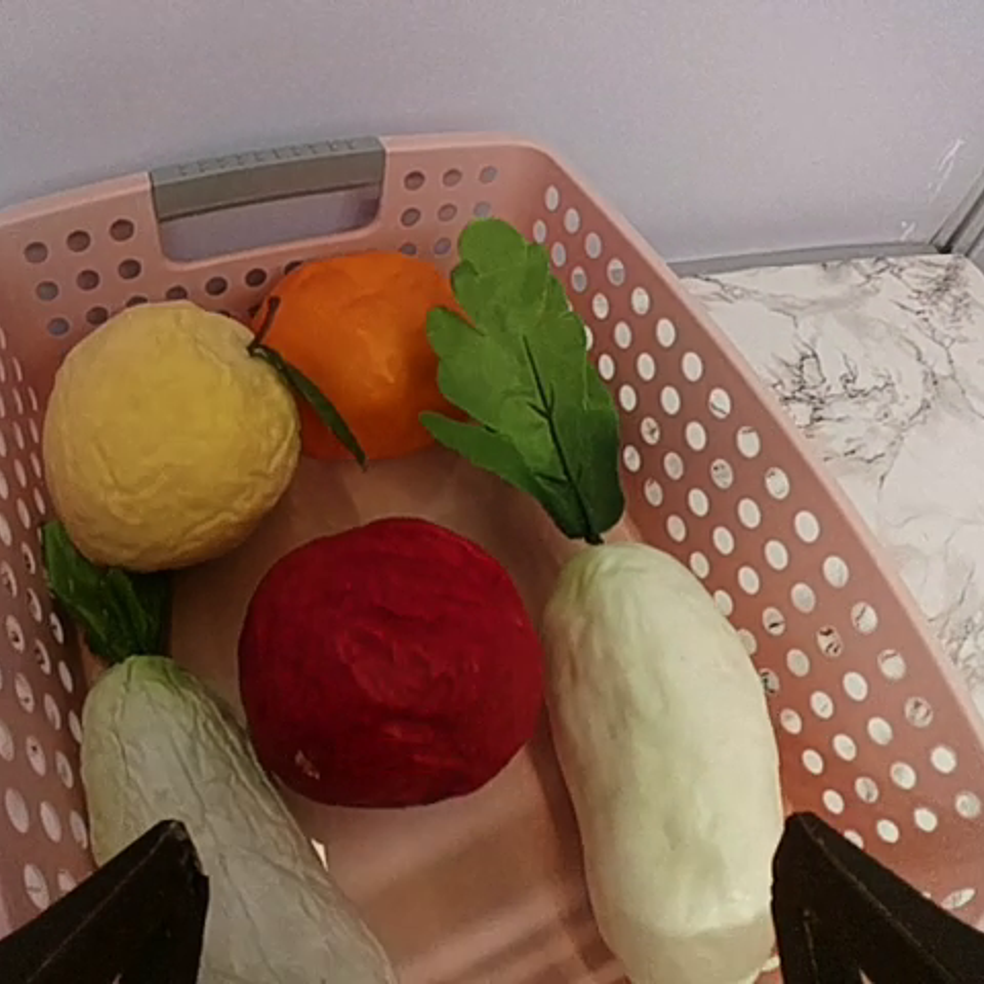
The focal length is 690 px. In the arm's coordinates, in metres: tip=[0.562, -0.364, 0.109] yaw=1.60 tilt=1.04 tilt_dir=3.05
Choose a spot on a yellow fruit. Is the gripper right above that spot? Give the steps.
Yellow fruit: pixel (165, 431)
Where the gripper would land: (420, 890)
Gap right in the image: about -0.075 m
Gap up in the image: about 0.097 m
Image right, in the arm's axes = (cos(yaw), sin(yaw)) = (cos(1.60), sin(1.60)) = (-0.029, 1.000)
Image up, in the arm's axes = (-sin(yaw), cos(yaw)) = (-1.000, -0.029)
Move = gap right * image right + gap up * image up = -0.075 * (-0.029, 1.000) + 0.097 * (-1.000, -0.029) = (-0.095, -0.078) m
New position = tip + move = (0.562, -0.364) + (-0.095, -0.078) = (0.467, -0.442) m
Length of the move = sqrt((-0.095)^2 + (-0.078)^2) = 0.123 m
Lined up (within 0.02 m)? 0.123 >= 0.02, so no
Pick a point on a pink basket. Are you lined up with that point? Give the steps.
Pink basket: pixel (837, 616)
Where the gripper would land: (420, 890)
Gap right in the image: about 0.106 m
Gap up in the image: about 0.062 m
Image right, in the arm's axes = (cos(yaw), sin(yaw)) = (cos(1.60), sin(1.60)) = (-0.029, 1.000)
Image up, in the arm's axes = (-sin(yaw), cos(yaw)) = (-1.000, -0.029)
Move = gap right * image right + gap up * image up = 0.106 * (-0.029, 1.000) + 0.062 * (-1.000, -0.029) = (-0.065, 0.104) m
New position = tip + move = (0.562, -0.364) + (-0.065, 0.104) = (0.497, -0.260) m
Length of the move = sqrt((-0.065)^2 + 0.104^2) = 0.123 m
Lined up (within 0.02 m)? 0.123 >= 0.02, so no
